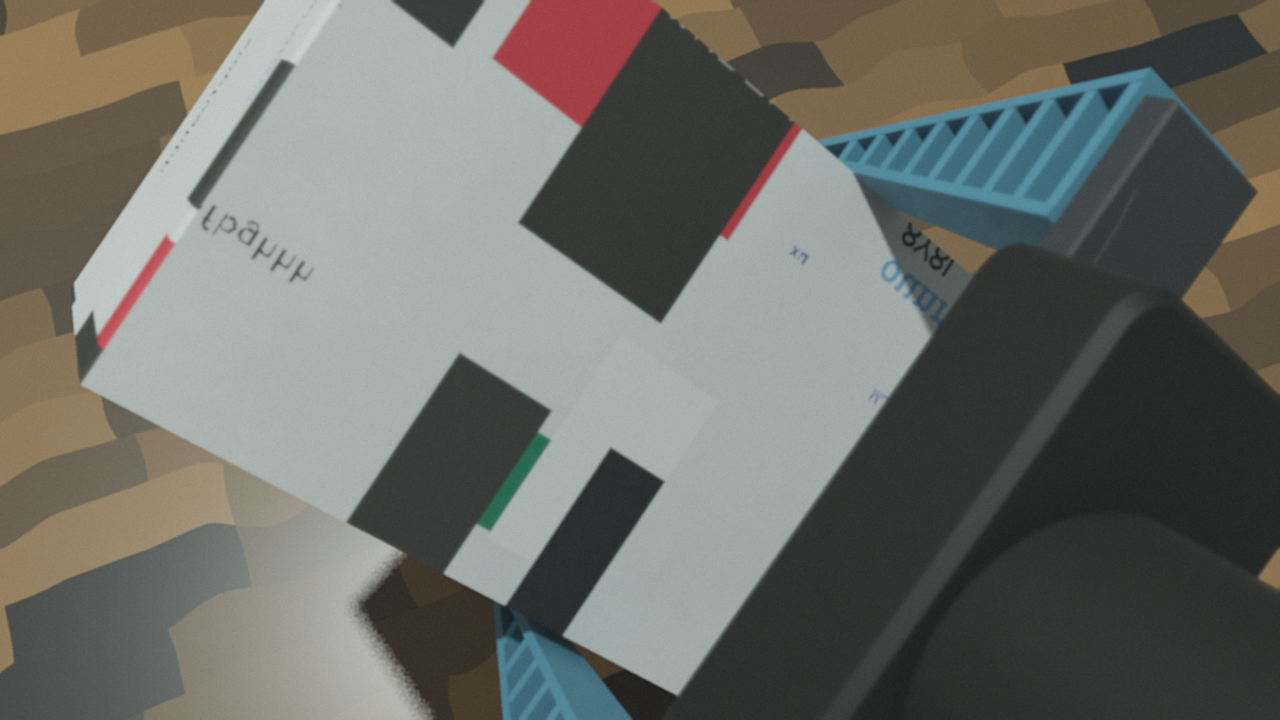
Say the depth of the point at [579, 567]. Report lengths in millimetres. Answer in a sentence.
The scene depth at the point at [579, 567] is 208 millimeters.

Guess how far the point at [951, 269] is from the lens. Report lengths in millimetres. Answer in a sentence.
The distance between the lens and the point at [951, 269] is 224 millimeters.

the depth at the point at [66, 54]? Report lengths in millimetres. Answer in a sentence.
Along the camera's viewing axis, the point at [66, 54] is 416 millimeters out.

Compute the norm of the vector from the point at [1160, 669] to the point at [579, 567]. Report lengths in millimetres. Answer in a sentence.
The direct distance between the point at [1160, 669] and the point at [579, 567] works out to 113 millimeters.

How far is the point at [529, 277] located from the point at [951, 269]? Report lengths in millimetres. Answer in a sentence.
A string stretched from the point at [529, 277] to the point at [951, 269] would measure 77 millimeters.

